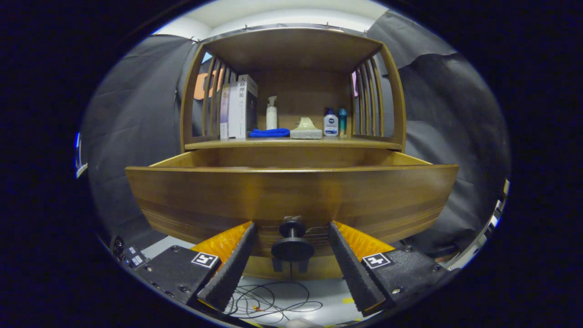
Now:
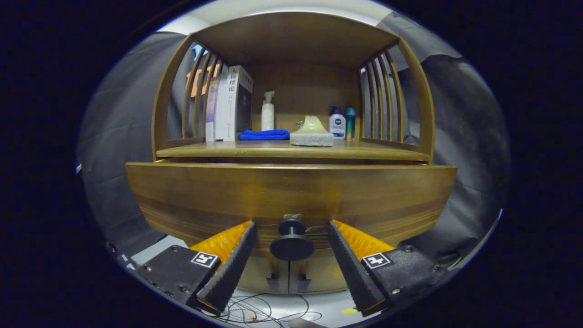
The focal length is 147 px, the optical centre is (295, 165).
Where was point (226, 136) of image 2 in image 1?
[238, 134]
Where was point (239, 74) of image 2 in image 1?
[247, 82]
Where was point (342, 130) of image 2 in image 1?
[335, 128]
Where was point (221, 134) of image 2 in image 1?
[234, 132]
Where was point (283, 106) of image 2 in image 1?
[284, 109]
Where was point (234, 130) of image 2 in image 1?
[245, 129]
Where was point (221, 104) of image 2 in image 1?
[233, 108]
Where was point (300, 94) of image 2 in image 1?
[299, 98]
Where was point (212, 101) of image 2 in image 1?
[225, 105]
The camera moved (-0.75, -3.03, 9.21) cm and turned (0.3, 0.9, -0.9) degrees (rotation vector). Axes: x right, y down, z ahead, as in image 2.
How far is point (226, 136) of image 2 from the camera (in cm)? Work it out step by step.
Match in image 1: (238, 134)
Lens distortion: too large to triangulate
Depth by eye ≈ 36.7 cm
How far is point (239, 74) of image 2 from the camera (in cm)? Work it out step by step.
Match in image 1: (247, 82)
Lens distortion: too large to triangulate
Depth by eye ≈ 32.0 cm
